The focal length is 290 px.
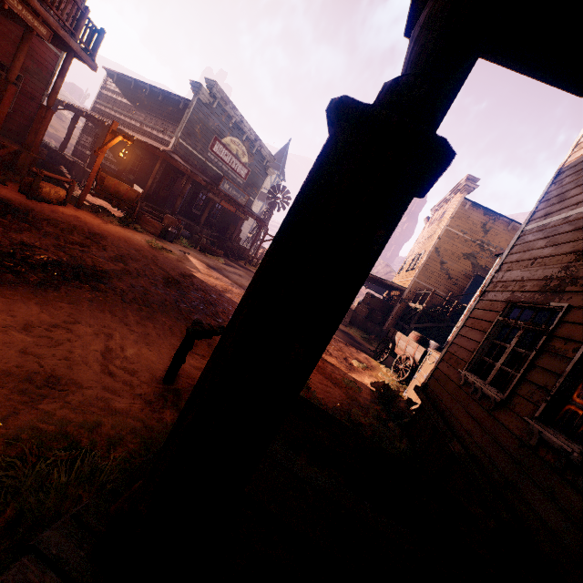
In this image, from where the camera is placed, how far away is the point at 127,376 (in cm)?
346

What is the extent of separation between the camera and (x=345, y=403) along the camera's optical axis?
6.34 metres

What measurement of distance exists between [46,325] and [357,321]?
18.8m

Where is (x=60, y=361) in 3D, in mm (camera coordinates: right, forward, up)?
(-2486, 3139, -750)

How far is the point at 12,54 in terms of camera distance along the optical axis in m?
10.9

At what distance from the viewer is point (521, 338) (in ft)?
14.3

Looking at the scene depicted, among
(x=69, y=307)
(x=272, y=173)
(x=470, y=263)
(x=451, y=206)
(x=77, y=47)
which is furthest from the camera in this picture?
(x=272, y=173)

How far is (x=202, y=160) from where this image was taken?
19.2 m

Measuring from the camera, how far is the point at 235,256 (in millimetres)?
21875

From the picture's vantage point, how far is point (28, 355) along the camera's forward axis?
9.76ft

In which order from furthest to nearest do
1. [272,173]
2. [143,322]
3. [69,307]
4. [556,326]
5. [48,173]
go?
[272,173]
[48,173]
[143,322]
[69,307]
[556,326]

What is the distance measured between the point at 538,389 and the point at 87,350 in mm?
5434

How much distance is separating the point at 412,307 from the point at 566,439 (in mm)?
16094

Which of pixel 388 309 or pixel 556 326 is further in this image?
pixel 388 309

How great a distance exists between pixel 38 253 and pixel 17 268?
1009mm

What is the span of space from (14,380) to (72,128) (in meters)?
20.9

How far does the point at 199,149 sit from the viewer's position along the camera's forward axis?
18578 millimetres

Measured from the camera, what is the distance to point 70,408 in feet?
8.71

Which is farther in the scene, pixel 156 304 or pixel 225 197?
pixel 225 197

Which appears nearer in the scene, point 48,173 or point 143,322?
point 143,322

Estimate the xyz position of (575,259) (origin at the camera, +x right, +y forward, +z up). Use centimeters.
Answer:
(399, 410, 45)

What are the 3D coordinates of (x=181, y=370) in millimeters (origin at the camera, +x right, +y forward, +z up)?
(-1584, 4207, -1137)

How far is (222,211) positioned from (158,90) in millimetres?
8502
